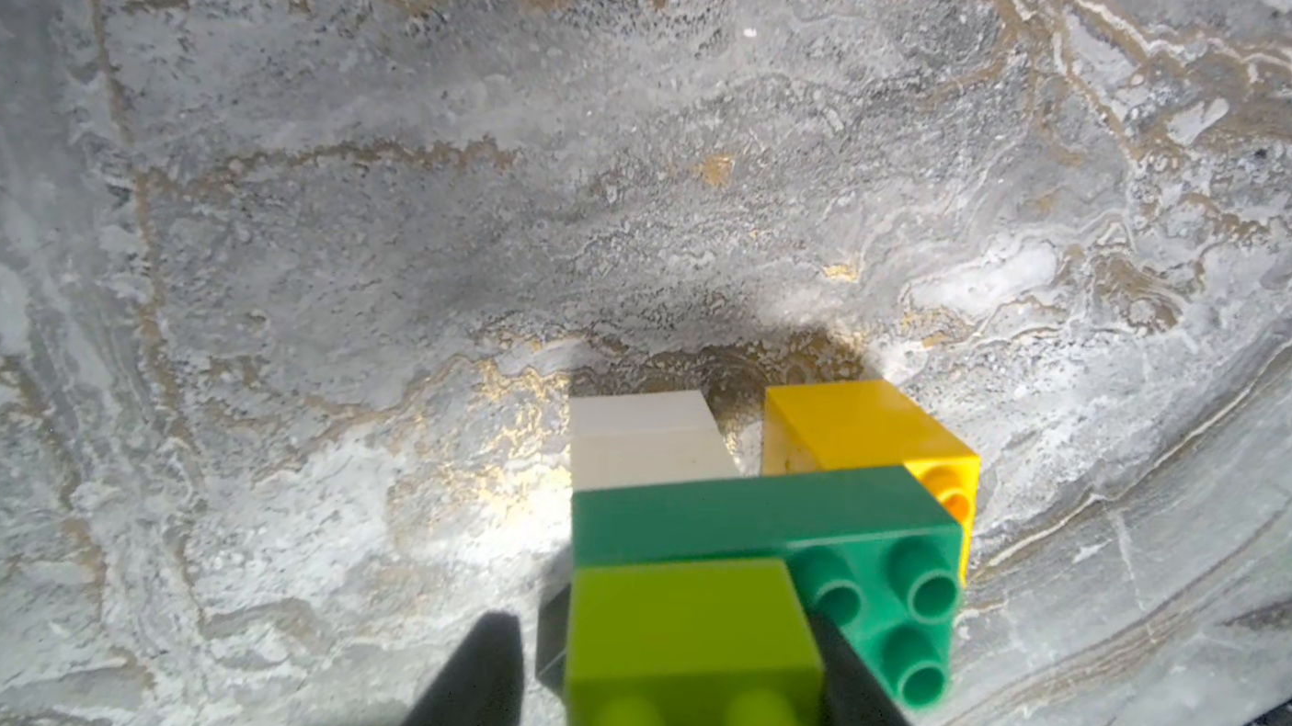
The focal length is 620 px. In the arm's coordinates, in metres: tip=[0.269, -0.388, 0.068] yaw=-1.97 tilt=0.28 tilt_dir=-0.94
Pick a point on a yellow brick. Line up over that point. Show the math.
Yellow brick: at (849, 425)
Spot straight below the gripper: (657, 654)
Offset right in the picture ≈ 0.047 m
Offset up in the picture ≈ 0.018 m
Picture right, in the arm's axes = (cos(yaw), sin(yaw)) = (cos(-1.97), sin(-1.97)) = (-0.389, -0.921)
Picture up, in the arm's axes = (-sin(yaw), cos(yaw)) = (0.921, -0.389)
Move = offset right × picture right + offset up × picture up = 0.047 × (-0.389, -0.921) + 0.018 × (0.921, -0.389) = (-0.002, -0.050) m
New position = tip + move = (0.269, -0.388) + (-0.002, -0.050) = (0.267, -0.438) m
Length of the move = √((-0.002)² + (-0.050)²) = 0.050 m
Lined up to begin with (within 0.02 m)? 0.050 ≥ 0.02, so no
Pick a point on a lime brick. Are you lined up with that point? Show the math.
Lime brick: at (696, 662)
Spot straight below the gripper: (657, 654)
Offset right in the picture ≈ 0.002 m
Offset up in the picture ≈ 0.019 m
Picture right, in the arm's axes = (cos(yaw), sin(yaw)) = (cos(-1.97), sin(-1.97)) = (-0.389, -0.921)
Picture up, in the arm's axes = (-sin(yaw), cos(yaw)) = (0.921, -0.389)
Move = offset right × picture right + offset up × picture up = 0.002 × (-0.389, -0.921) + 0.019 × (0.921, -0.389) = (0.017, -0.009) m
New position = tip + move = (0.269, -0.388) + (0.017, -0.009) = (0.286, -0.397) m
Length of the move = √(0.017² + (-0.009)²) = 0.019 m
Lined up (within 0.02 m)? 0.019 < 0.02, so yes
